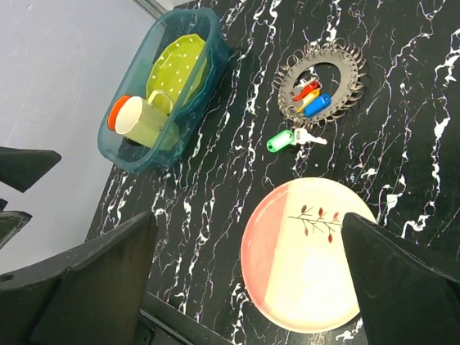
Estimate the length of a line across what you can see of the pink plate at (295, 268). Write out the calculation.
Physical size ≈ 20.7 cm
Edge pixels: (291, 329), (317, 178)
Size in pixels = √((317 − 291)² + (329 − 178)²) = 153 px
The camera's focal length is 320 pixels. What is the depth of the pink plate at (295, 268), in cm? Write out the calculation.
Depth = focal length × physical size ÷ size in pixels = 320 × 20.7 ÷ 153 = 43.3 cm
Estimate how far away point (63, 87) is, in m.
0.760
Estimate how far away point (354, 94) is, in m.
0.485
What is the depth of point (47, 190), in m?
0.763
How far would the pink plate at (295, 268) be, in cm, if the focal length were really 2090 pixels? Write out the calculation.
Depth = focal length × physical size ÷ size in pixels = 2090 × 20.7 ÷ 153 = 282.8 cm
